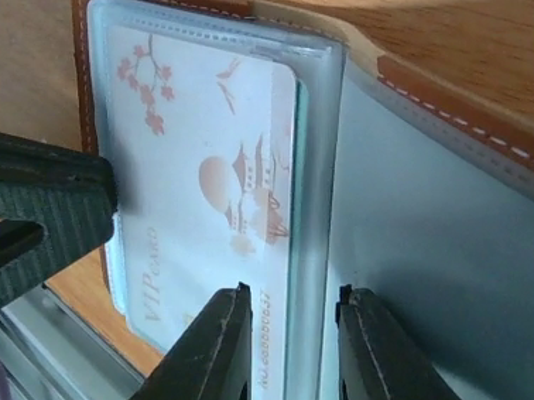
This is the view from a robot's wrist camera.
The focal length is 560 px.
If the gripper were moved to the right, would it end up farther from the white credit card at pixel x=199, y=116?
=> yep
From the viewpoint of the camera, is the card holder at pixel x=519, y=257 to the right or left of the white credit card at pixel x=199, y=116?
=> right
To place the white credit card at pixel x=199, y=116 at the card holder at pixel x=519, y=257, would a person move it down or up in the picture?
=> down
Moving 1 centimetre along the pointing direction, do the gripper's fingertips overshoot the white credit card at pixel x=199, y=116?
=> nope
